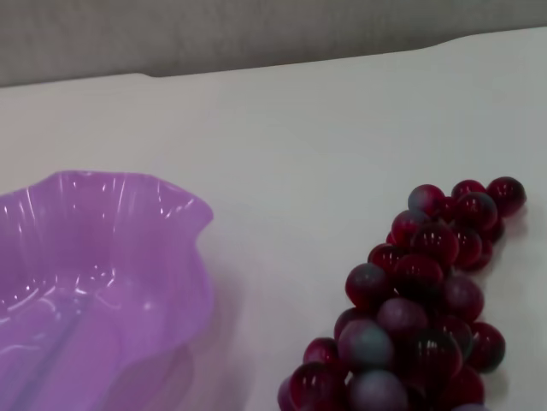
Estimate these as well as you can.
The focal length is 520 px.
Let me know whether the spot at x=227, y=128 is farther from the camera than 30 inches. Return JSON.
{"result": false}
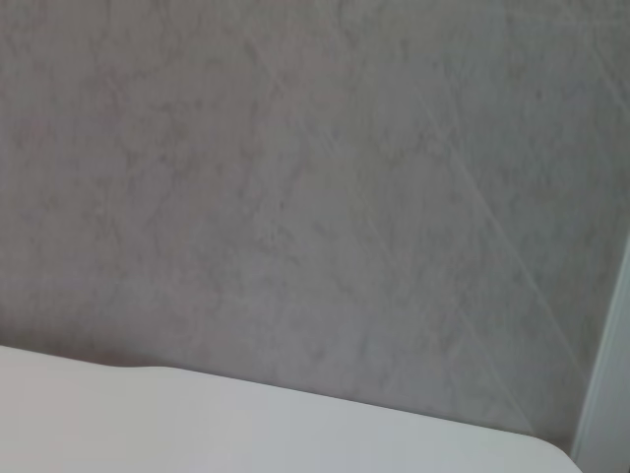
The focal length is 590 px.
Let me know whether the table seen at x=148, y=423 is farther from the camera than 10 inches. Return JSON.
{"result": true}
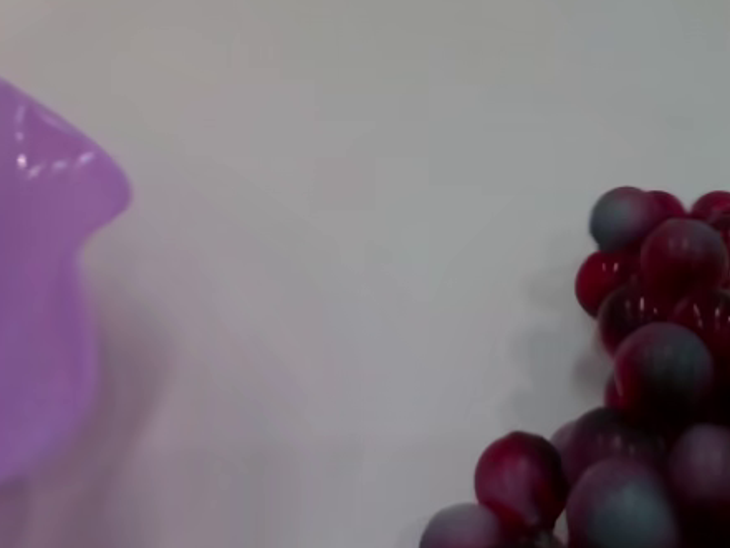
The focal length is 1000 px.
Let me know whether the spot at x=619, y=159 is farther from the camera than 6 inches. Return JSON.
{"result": true}
